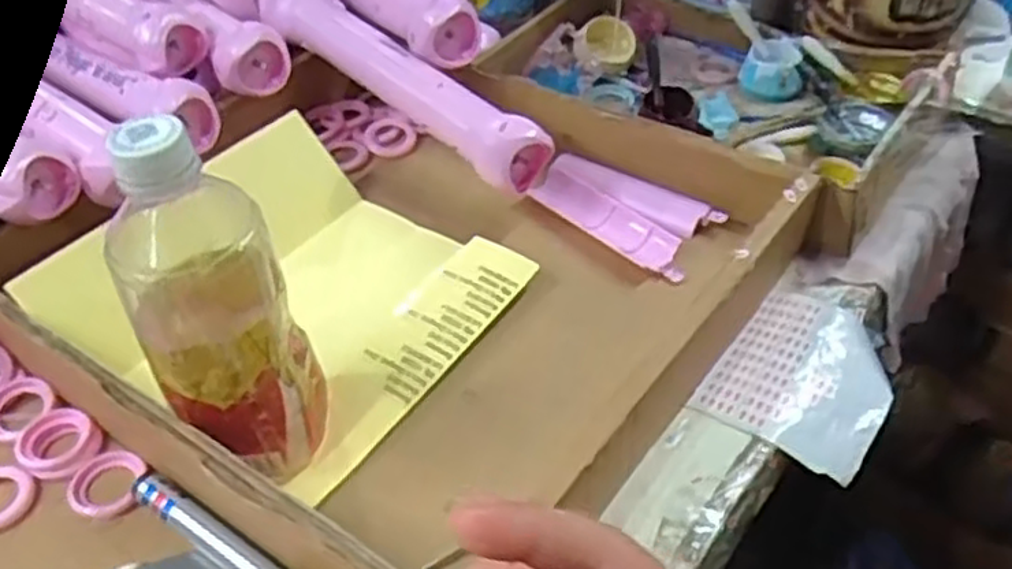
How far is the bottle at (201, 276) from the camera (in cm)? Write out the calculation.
Edge pixels: (141, 117), (278, 480)
Real span ≈ 17.6 cm
Span in the image = √((278 − 141)² + (480 − 117)²) = 388 px
Focal length ≈ 900 px
Depth = focal length × real span / span in the image = 900 × 17.6 / 388 = 40.8 cm
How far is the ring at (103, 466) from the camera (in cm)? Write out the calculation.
Edge pixels: (73, 474), (145, 474)
Real span ≈ 3.5 cm
Span in the image = 145 − 73 = 72 px
Depth = focal length × real span / span in the image = 900 × 3.5 / 72 = 43.8 cm
